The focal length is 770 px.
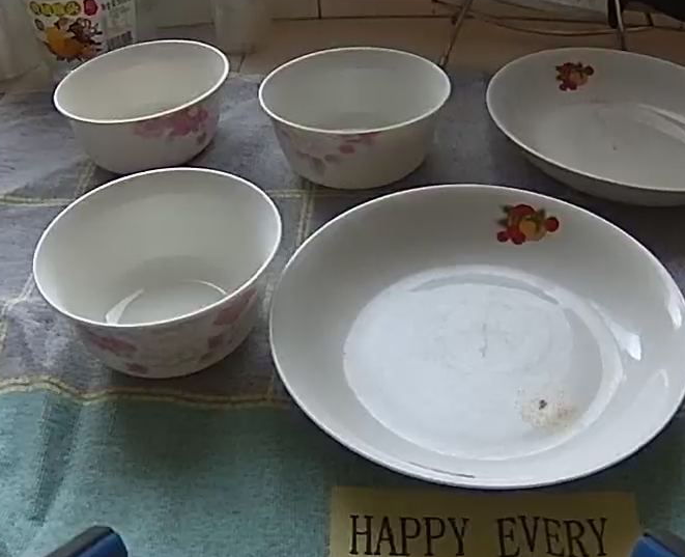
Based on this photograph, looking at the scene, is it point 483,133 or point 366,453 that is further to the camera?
point 483,133

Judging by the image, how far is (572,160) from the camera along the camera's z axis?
1.492 feet

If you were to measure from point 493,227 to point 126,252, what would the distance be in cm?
18.3

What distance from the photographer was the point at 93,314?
353 mm

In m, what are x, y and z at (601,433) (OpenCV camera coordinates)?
(0.104, 0.061, 0.294)

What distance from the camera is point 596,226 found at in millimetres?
367

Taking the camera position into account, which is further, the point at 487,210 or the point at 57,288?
the point at 487,210

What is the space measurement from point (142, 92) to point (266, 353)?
0.25 meters

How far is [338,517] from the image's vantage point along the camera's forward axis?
0.29 meters

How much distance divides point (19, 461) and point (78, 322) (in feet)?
0.23

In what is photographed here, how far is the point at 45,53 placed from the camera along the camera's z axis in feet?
1.89

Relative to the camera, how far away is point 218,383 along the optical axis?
1.116ft

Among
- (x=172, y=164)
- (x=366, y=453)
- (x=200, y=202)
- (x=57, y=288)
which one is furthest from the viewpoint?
(x=172, y=164)

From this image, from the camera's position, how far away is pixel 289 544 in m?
0.28

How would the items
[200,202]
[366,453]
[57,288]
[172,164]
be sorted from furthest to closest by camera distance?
[172,164] > [200,202] > [57,288] > [366,453]

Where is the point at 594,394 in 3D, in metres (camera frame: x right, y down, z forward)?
(0.108, 0.049, 0.317)

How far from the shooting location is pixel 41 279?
320 millimetres

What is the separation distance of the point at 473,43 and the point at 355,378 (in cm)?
36.6

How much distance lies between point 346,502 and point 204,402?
0.08 meters

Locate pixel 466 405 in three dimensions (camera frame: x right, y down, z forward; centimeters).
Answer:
(5.2, 5.3, 31.9)

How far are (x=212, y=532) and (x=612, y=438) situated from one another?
0.526ft

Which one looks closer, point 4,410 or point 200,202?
point 4,410

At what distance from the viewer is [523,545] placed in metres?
0.27
